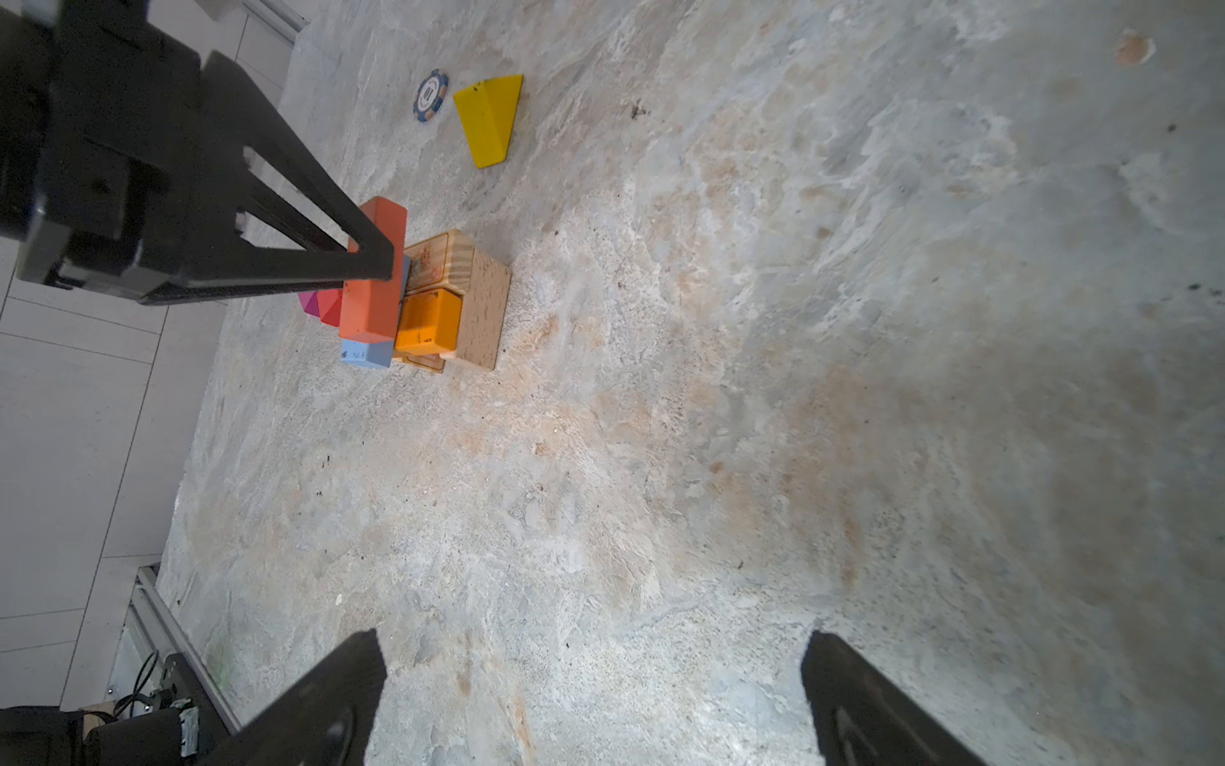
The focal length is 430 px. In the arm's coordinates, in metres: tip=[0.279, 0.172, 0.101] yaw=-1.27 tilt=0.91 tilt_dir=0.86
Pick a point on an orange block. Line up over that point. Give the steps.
Orange block: at (427, 333)
Going straight down, the gripper lands at: (715, 607)
Offset right in the picture ≈ -0.126 m
Offset up in the picture ≈ 0.121 m
Picture right, in the arm's axes = (cos(yaw), sin(yaw)) = (cos(-1.27), sin(-1.27)) = (0.296, -0.955)
Picture up, in the arm's axes = (-sin(yaw), cos(yaw)) = (0.955, 0.296)
Move = offset right · picture right + offset up · picture up = -0.126 · (0.296, -0.955) + 0.121 · (0.955, 0.296) = (0.078, 0.156) m
New position = tip + move = (0.279, 0.172) + (0.078, 0.156) = (0.357, 0.328) m
Distance to move = √(0.078² + 0.156²) = 0.174 m
Lined up to begin with (within 0.02 m)? 0.174 ≥ 0.02, so no
